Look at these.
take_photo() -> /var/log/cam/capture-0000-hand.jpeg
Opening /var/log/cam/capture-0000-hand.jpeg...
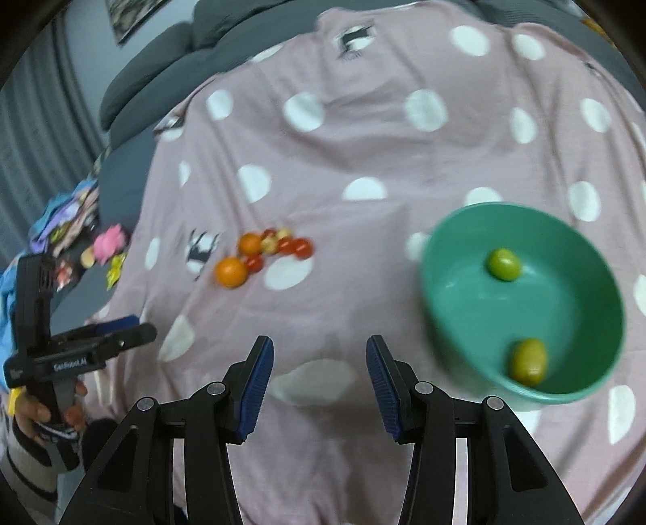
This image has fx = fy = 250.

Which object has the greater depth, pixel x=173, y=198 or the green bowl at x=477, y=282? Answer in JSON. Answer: {"estimate": "pixel x=173, y=198"}
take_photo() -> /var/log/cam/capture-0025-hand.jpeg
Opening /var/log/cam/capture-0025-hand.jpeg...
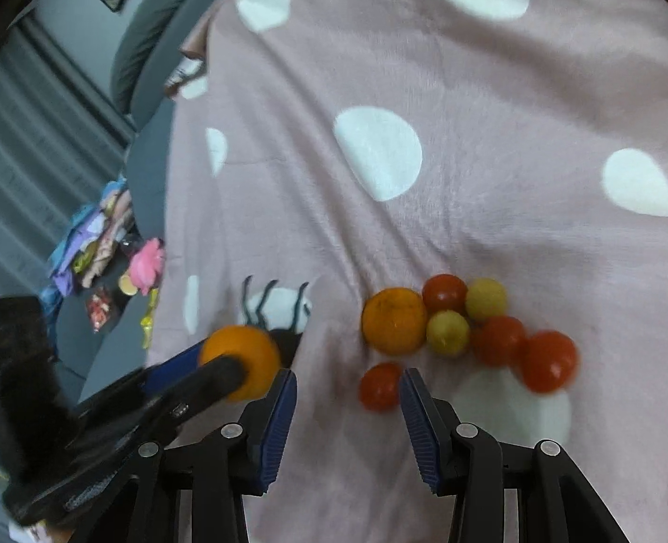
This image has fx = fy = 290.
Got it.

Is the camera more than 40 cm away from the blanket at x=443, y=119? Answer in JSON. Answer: {"estimate": false}
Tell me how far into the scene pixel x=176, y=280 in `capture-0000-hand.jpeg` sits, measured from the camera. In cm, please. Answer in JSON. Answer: {"estimate_cm": 37.7}
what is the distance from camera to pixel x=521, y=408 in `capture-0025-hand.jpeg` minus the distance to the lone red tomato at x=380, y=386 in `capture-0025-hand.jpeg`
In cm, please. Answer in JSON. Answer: {"estimate_cm": -3.9}
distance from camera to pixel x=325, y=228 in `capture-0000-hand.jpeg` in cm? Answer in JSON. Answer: {"estimate_cm": 37.3}
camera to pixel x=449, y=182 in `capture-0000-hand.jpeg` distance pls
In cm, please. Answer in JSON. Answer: {"estimate_cm": 35.9}
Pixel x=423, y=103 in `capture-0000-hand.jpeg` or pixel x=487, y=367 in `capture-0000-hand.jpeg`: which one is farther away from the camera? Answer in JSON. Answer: {"estimate": "pixel x=423, y=103 in `capture-0000-hand.jpeg`"}
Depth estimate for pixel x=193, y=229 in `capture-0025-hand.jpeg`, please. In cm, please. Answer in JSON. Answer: {"estimate_cm": 33.2}
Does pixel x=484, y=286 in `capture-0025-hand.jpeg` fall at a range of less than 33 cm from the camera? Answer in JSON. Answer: {"estimate": true}
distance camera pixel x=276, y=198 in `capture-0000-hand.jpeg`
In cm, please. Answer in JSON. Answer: {"estimate_cm": 40.3}
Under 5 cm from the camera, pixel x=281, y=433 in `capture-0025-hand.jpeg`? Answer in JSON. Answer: {"estimate": false}
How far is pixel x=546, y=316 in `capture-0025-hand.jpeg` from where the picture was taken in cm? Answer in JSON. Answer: {"estimate_cm": 12.9}
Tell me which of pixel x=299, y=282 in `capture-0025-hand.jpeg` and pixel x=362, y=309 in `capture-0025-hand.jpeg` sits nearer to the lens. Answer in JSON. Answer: {"estimate": "pixel x=362, y=309 in `capture-0025-hand.jpeg`"}
